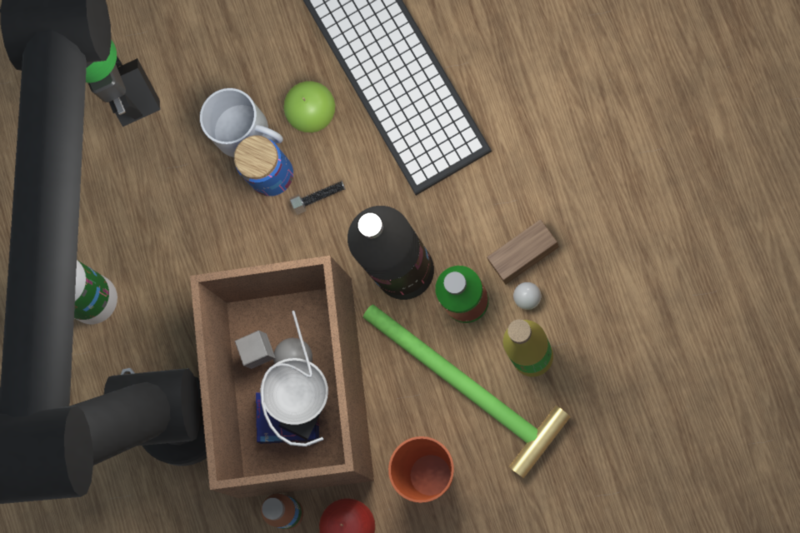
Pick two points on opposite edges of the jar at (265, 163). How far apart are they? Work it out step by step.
True span ≈ 6.5 cm
Endpoints: (246, 180), (280, 151)
Span in pixels = sqrt((280 - 246)^2 + (180 - 151)^2) = 45 px
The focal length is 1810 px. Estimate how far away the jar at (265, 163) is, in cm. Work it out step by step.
Distance = focal length * true span / span in pixels = 1810 * 6.5 / 45 = 261.4 cm
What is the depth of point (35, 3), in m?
2.21
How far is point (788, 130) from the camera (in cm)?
261.9
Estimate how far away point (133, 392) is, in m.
2.36
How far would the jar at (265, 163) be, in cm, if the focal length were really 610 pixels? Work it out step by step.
Distance = focal length * true span / span in pixels = 610 * 6.5 / 45 = 88.1 cm
